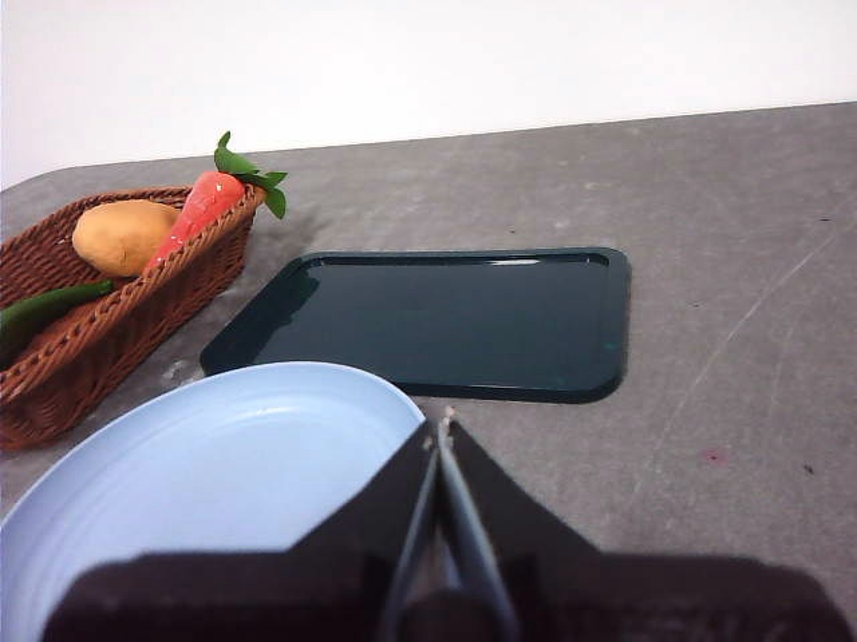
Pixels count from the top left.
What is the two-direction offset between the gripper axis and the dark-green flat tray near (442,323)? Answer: It's 0.3 cm right and 7.2 cm down in the gripper's frame.
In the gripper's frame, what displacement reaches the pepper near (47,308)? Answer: In the gripper's own frame, the offset from the fingertips to the pepper near (47,308) is 29.2 cm left, 8.4 cm down and 31.1 cm forward.
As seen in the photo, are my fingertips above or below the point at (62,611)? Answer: In the photo, the fingertips are above the point at (62,611).
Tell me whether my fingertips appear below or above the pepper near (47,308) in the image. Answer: The fingertips appear below the pepper near (47,308) in the image.
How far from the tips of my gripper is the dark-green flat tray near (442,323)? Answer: About 26.0 cm straight-line.
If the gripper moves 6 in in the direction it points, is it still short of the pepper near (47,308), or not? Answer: yep
